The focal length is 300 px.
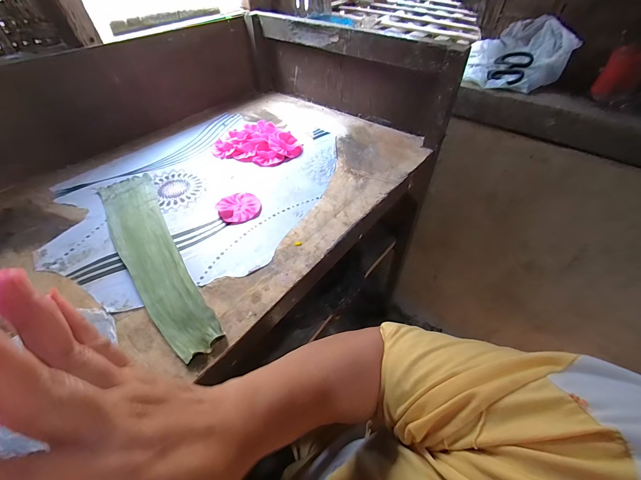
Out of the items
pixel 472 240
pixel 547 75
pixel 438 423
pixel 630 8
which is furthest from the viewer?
pixel 472 240

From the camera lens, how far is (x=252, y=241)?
1.501ft

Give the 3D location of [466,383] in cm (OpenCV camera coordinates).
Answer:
(10.2, 10.0, 21.0)

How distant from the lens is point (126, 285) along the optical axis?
0.40m

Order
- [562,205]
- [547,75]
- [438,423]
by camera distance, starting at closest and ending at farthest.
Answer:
[438,423]
[547,75]
[562,205]

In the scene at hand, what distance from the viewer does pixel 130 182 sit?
0.56m

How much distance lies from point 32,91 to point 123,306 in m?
0.47

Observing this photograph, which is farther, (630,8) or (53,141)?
(53,141)

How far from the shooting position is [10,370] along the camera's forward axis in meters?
0.10

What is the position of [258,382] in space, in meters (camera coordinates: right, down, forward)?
(-0.043, 0.098, 0.208)

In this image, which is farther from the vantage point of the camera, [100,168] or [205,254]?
[100,168]

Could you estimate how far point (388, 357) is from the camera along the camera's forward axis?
10.67 inches

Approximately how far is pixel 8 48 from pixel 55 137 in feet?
0.67

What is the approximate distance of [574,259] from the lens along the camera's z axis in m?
0.64

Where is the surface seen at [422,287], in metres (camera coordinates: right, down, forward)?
(0.319, 0.149, 0.946)

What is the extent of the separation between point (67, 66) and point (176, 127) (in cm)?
22.5

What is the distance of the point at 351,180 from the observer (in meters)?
0.56

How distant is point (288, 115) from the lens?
74.5cm

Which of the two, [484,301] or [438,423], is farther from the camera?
[484,301]

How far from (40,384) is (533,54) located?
78.3cm

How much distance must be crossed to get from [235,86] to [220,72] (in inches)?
1.84

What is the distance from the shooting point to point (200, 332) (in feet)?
1.15

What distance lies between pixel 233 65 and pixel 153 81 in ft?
0.66
